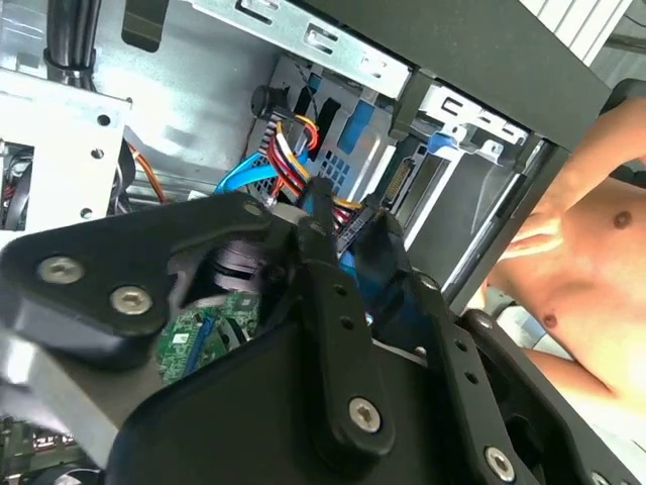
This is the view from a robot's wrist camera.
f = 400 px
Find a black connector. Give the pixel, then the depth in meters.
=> (350, 237), 0.151 m
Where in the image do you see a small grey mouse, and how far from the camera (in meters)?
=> Small grey mouse not found
